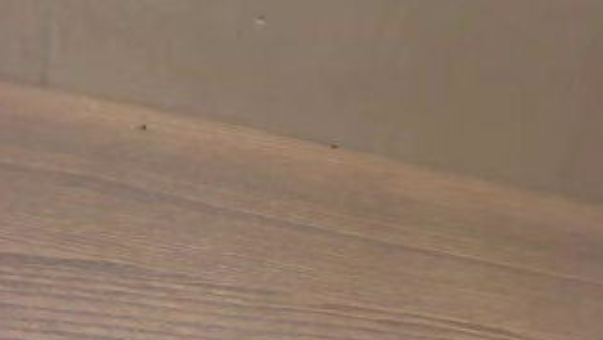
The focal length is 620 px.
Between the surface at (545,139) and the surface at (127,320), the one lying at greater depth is the surface at (545,139).
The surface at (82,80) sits 607 mm from the camera.
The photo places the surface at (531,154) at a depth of 664 mm.
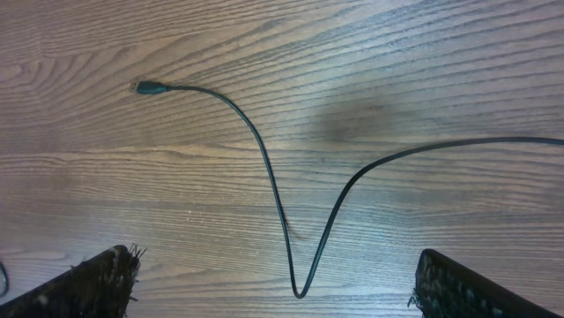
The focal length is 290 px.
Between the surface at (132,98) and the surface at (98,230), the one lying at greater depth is the surface at (98,230).
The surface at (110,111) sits 361 mm from the camera.
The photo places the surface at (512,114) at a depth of 238 mm.
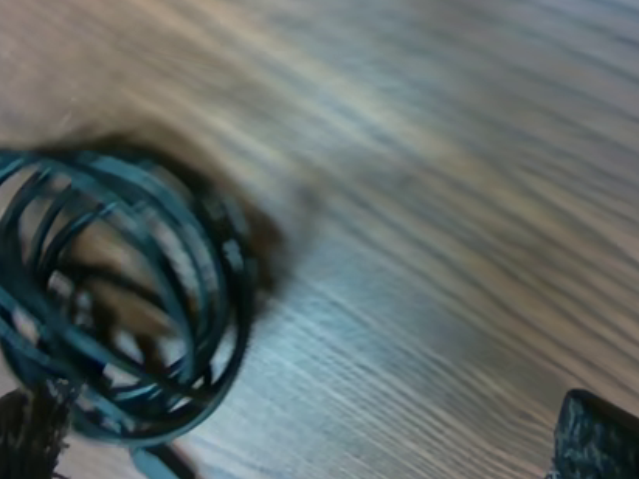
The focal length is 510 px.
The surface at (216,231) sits 184 mm from the camera.
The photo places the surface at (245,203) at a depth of 181 mm.
